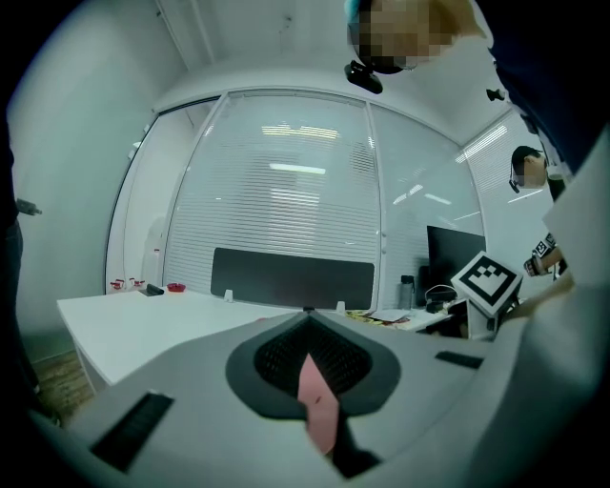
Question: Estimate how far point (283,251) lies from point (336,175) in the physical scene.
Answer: 536mm

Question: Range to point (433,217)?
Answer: 812mm

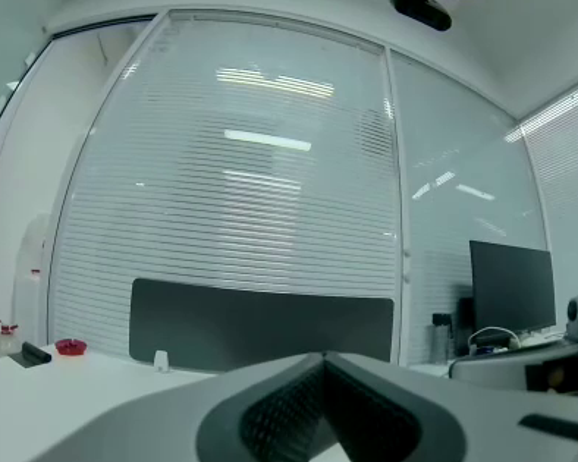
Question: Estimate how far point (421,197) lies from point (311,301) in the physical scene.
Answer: 630mm

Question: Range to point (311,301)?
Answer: 627mm

